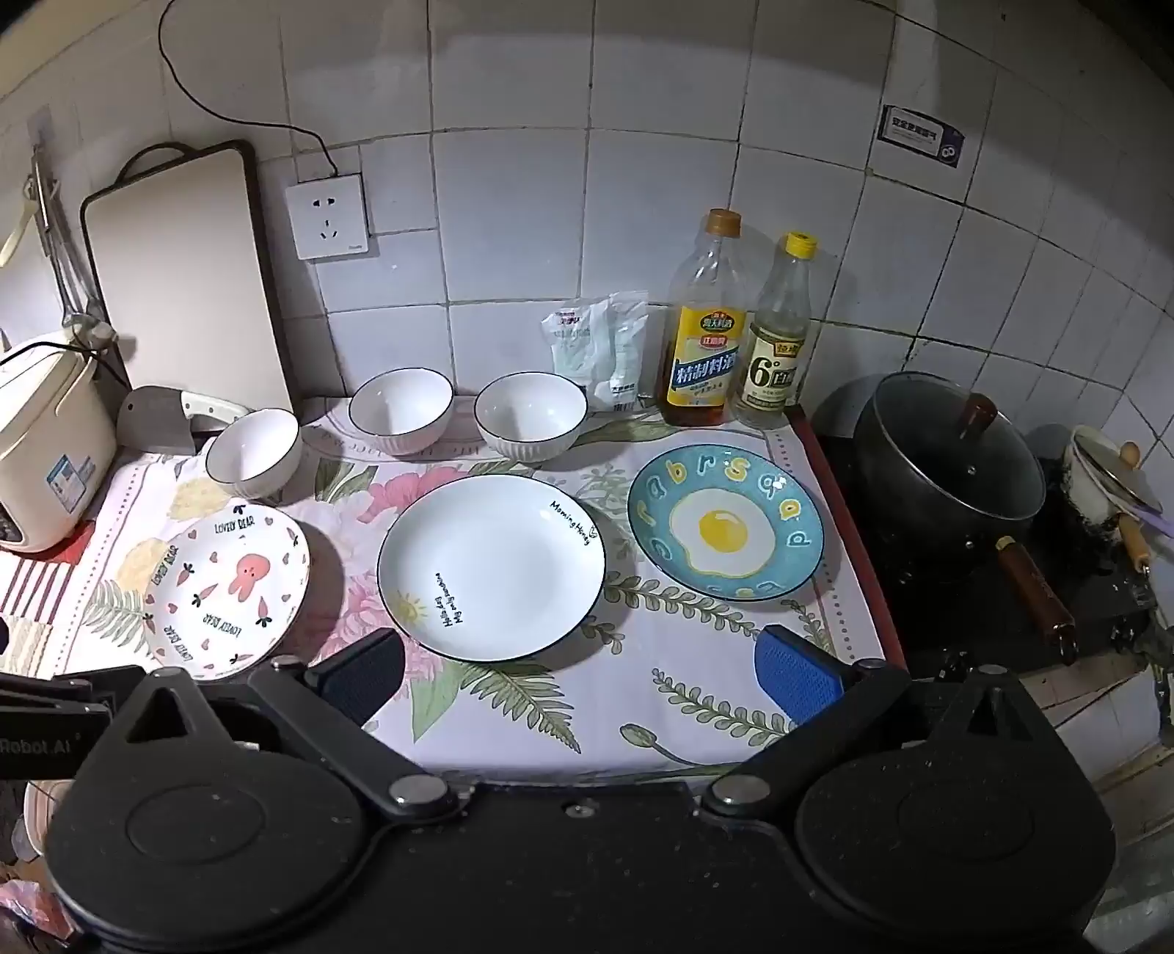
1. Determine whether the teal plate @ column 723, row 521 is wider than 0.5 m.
no
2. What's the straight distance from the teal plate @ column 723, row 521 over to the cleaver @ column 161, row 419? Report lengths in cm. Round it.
72
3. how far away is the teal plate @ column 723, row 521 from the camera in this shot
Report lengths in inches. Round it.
22
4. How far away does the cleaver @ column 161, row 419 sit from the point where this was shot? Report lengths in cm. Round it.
57
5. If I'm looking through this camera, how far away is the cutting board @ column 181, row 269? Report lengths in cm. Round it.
47
